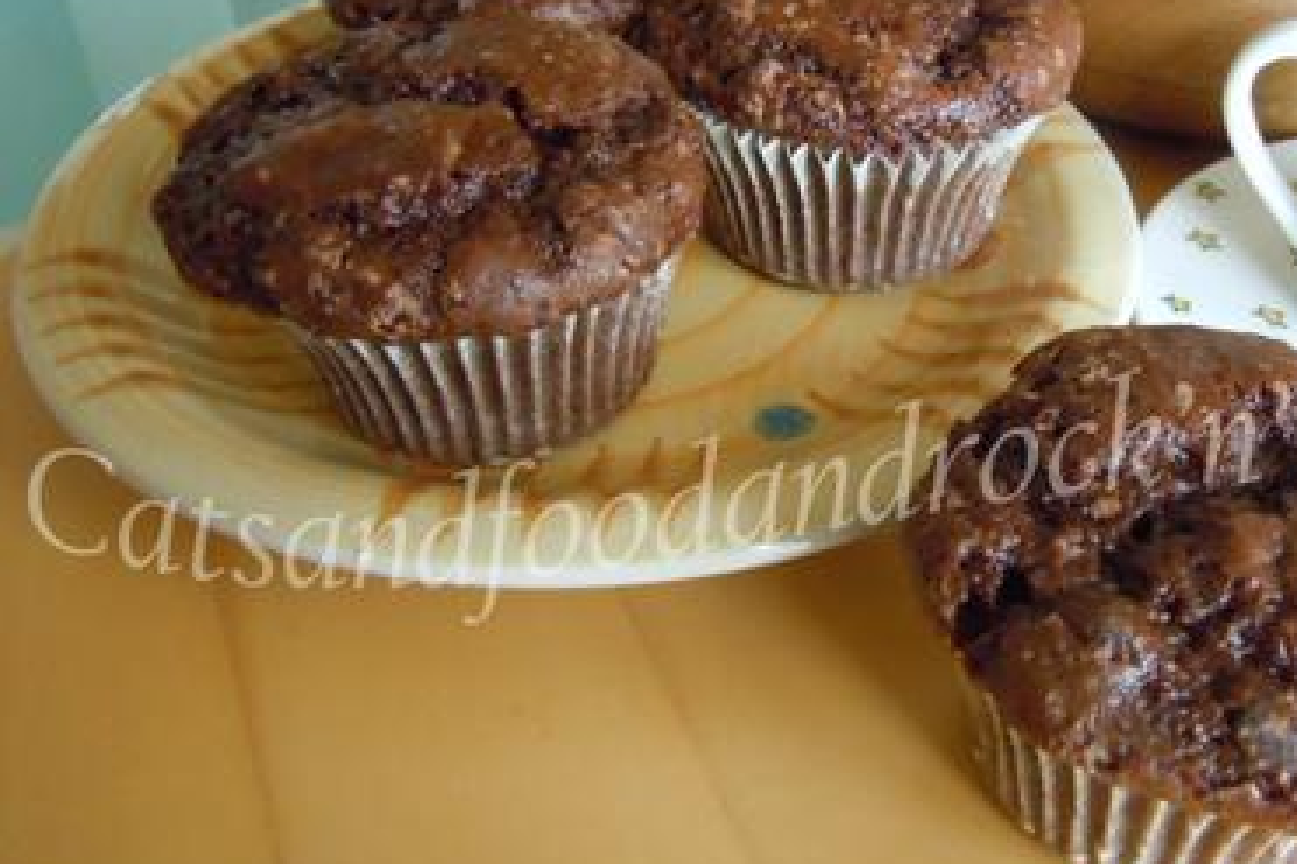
**What's the 3D distance the paper cupcake liner @ (498, 383) to the mug handle @ (1256, 148)?
1) 136mm 2) 89mm 3) 206mm**
1)

**Farther one, the spot at (176, 750) or the mug handle?
1) the spot at (176, 750) 2) the mug handle**
2)

**What is the depth value of the paper cupcake liner @ (498, 383)?
1) 356mm 2) 659mm**
1)

